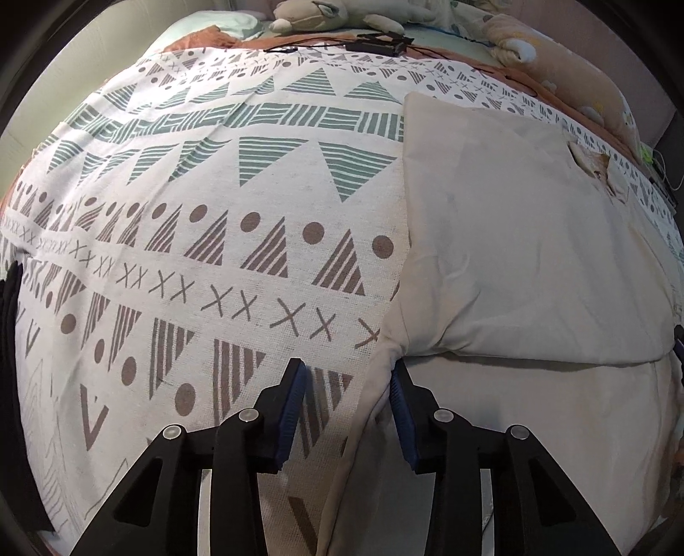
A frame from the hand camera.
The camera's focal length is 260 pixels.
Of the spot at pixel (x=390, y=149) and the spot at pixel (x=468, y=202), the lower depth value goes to the spot at pixel (x=468, y=202).
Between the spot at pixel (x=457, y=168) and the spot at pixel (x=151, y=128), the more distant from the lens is the spot at pixel (x=151, y=128).
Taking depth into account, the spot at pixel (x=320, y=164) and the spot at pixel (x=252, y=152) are 6.7 centimeters apart.
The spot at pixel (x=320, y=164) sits 19.3 centimeters from the camera.
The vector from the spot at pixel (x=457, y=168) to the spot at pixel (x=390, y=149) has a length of 6.3 centimeters.
